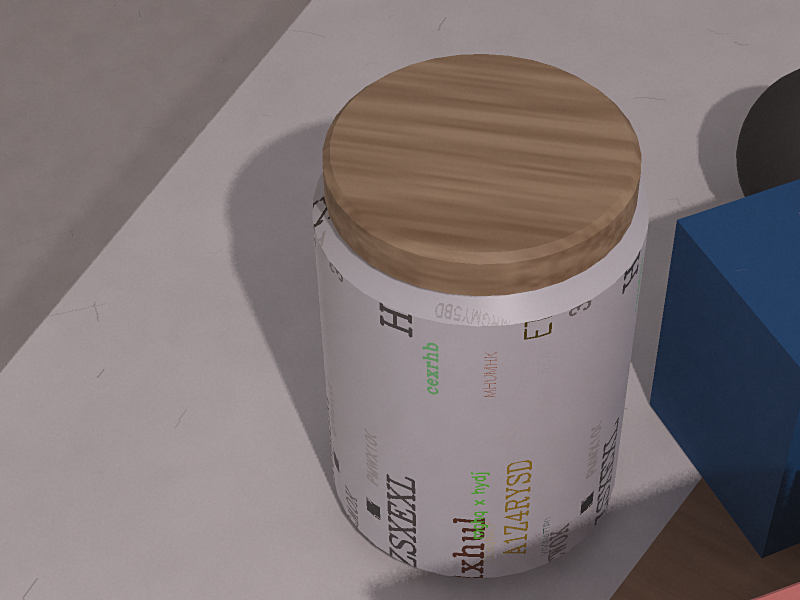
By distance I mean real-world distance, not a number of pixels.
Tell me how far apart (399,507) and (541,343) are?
0.272ft

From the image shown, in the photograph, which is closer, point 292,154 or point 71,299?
point 71,299

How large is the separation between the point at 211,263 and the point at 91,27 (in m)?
1.51

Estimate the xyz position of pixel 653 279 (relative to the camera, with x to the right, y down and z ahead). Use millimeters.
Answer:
(91, -7, 560)

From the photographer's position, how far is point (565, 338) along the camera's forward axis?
398 mm

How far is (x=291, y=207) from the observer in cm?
59.0

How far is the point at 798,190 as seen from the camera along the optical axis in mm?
467

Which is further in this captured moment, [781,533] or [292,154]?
[292,154]

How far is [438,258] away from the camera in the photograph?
0.38m

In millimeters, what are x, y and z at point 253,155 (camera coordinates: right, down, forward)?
(-57, -56, 611)

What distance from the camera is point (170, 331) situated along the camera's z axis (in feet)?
1.79

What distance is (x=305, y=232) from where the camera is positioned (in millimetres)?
580

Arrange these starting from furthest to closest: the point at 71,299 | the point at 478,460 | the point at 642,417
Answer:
the point at 71,299 → the point at 642,417 → the point at 478,460

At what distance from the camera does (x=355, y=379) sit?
16.76 inches

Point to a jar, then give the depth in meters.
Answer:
[478, 308], 0.387 meters

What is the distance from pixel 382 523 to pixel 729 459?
0.11m

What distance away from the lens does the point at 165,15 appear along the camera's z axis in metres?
2.02

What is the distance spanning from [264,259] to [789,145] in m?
0.19
